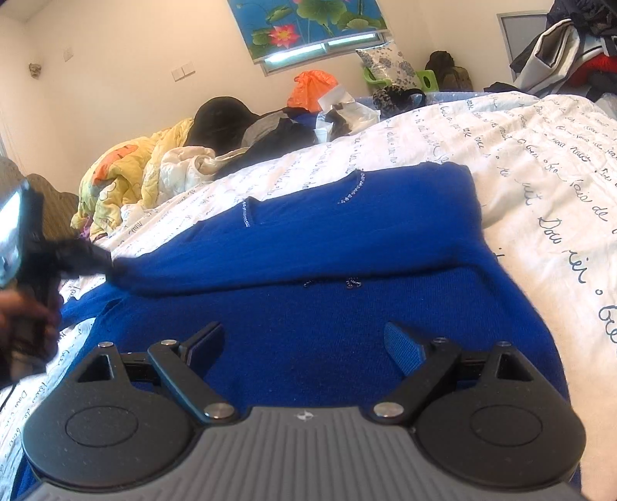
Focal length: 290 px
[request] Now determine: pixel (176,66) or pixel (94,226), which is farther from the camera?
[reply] pixel (176,66)
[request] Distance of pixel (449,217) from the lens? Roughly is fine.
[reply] roughly 20 cm
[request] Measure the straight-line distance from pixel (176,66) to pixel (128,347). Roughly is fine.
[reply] roughly 220 cm
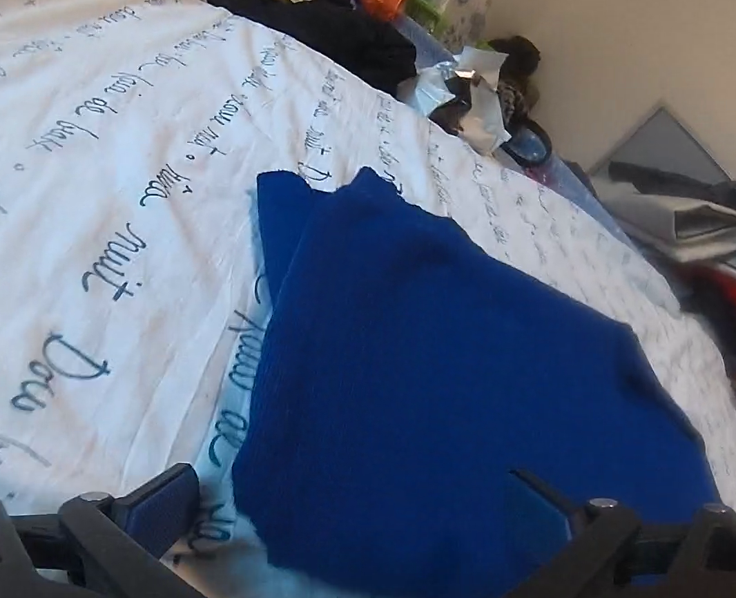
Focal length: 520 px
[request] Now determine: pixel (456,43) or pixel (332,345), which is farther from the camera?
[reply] pixel (456,43)
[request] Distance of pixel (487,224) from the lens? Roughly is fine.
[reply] roughly 46 cm
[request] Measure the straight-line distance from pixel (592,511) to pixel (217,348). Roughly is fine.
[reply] roughly 14 cm
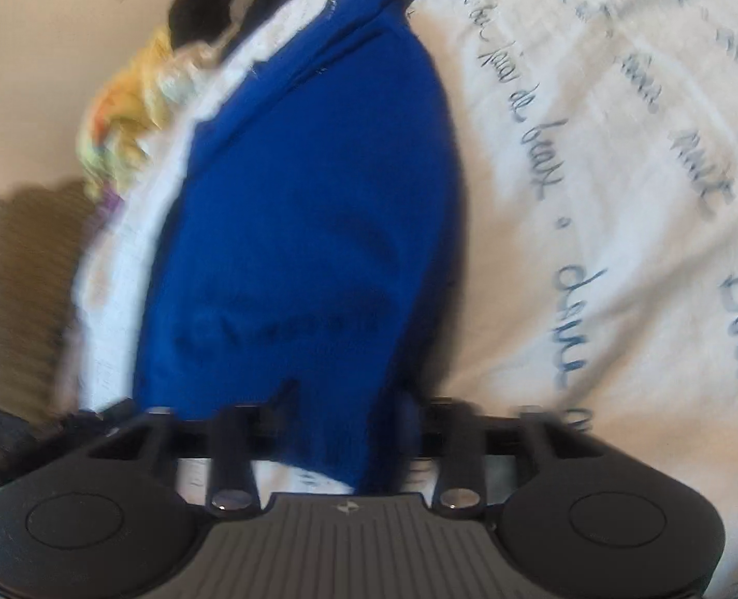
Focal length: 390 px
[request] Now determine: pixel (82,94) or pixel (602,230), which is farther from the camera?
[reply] pixel (82,94)
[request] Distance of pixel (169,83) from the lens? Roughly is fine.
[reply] roughly 81 cm
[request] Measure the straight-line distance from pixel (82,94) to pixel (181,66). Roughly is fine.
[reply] roughly 156 cm
